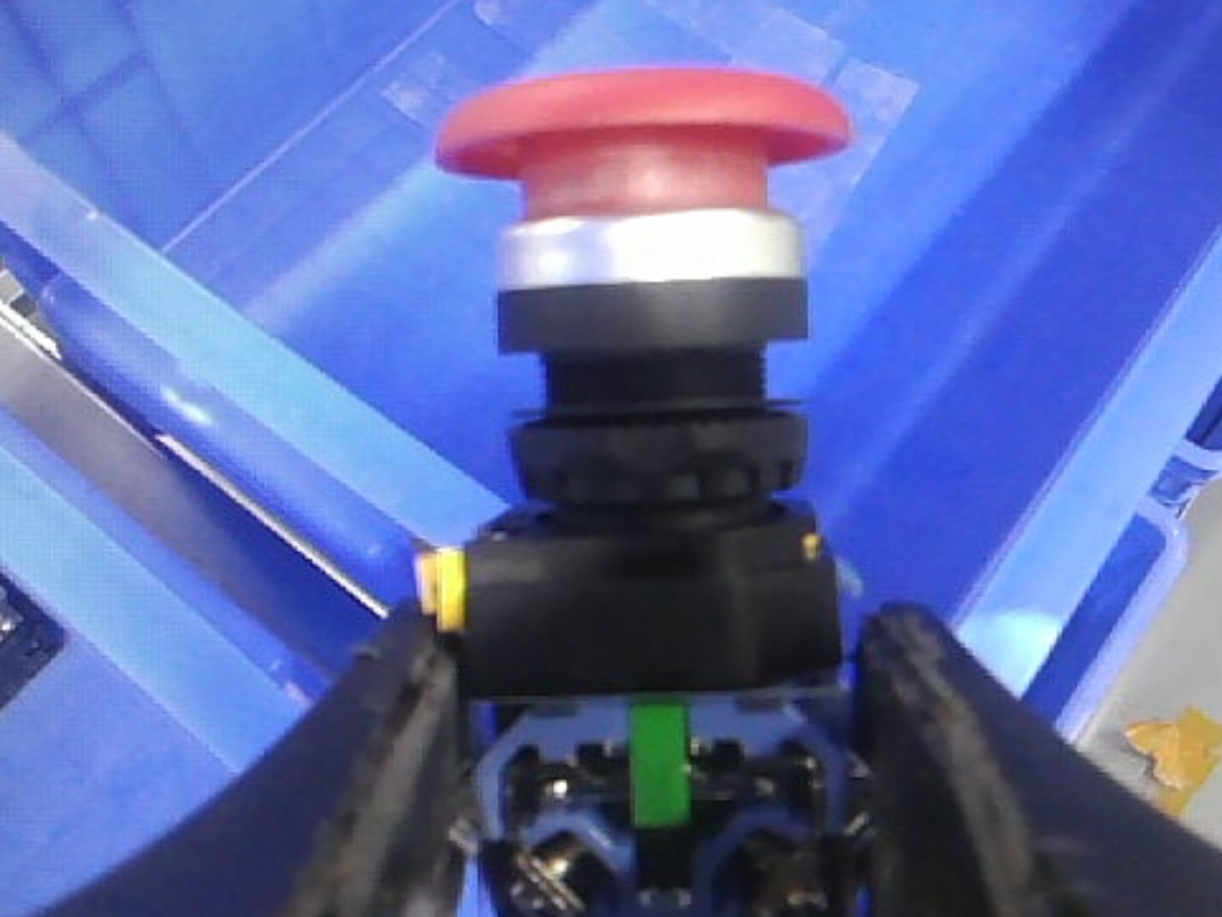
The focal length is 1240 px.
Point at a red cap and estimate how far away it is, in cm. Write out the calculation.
Position in the image: (618, 140)
Opposite edges: (437, 153), (848, 129)
Size in pixels = sqrt((848 - 437)**2 + (153 - 129)**2) = 412 px
Actual size ~ 3.7 cm
Depth = focal length * actual size / size in pixels = 1240 * 3.7 / 412 = 11.1 cm
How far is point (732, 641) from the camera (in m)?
0.105
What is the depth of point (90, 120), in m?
0.387
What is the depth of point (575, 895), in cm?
11.0
